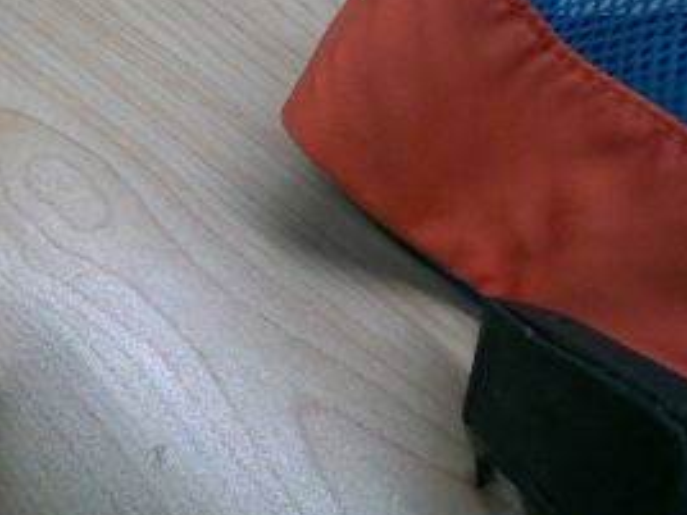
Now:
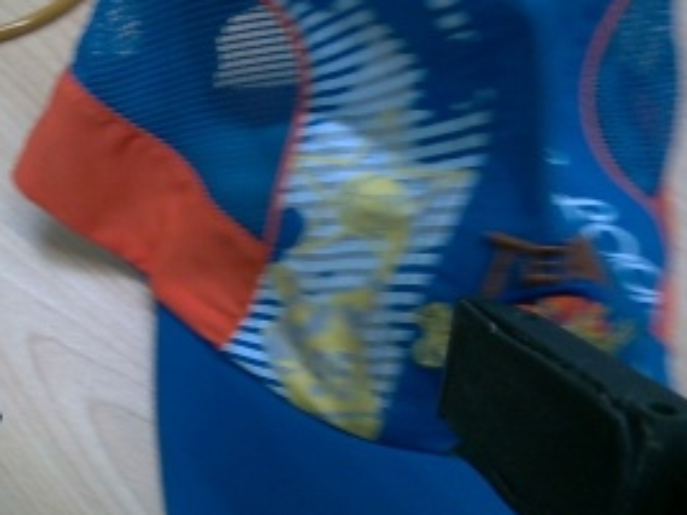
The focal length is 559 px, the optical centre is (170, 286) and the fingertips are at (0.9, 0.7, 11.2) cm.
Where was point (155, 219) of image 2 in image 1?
[537, 206]
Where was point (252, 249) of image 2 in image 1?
out of view
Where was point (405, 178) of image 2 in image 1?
out of view
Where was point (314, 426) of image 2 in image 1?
out of view
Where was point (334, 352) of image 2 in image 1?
out of view
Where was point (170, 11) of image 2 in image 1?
out of view
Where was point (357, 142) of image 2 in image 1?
out of view
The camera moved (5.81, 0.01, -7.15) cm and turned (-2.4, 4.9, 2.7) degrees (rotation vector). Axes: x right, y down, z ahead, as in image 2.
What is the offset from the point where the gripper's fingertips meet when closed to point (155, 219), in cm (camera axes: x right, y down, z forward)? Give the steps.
Same point in image 1: (537, 206)
Lens distortion: small
Corrected for the turn = (537, 206) rotated by (2.4, -4.9, -2.7) degrees = (470, 171)
Shift in x = 470 - 155 = 315 px
Pixels from centre = 470 - 170 = 300 px
Depth = (focal length · move right - pixels from centre · move ahead) / shift = (559 · 5.81 - 300 · (-7.15)) / 315 = (3247.79 - (-2145)) / 315 = 5392.79 / 315 = 17.1 cm
Right of the camera = (x - centre x) · depth / focal length = (155 - 170) · 17.1 / 559 = -0.5 cm
Down from the camera = (y - centre y) · depth / focal length = (219 - 286) · 17.1 / 559 = -2.0 cm
Offset = (right, down, depth) - fingertips = (-0.5, -2.0, 17.1) - (0.9, 0.7, 11.2) = (-1.4, -2.7, 5.9) cm
If I closed now, would that point be between the fingertips? no
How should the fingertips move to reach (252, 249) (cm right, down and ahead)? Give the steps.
Same point in image 1: out of view, so can't triangulate
Depth by eye ≈ 14.2 cm
Right of the camera = (x - centre x) · depth / focal length = (252 - 170) · 14.2 / 559 = 2.1 cm
Down from the camera = (y - centre y) · depth / focal length = (249 - 286) · 14.2 / 559 = -0.9 cm
Offset = (right, down, depth) - fingertips = (2.1, -0.9, 14.2) - (0.9, 0.7, 11.2) = (1.2, -1.6, 3.0) cm
If I closed now, would that point be between the fingertips? no
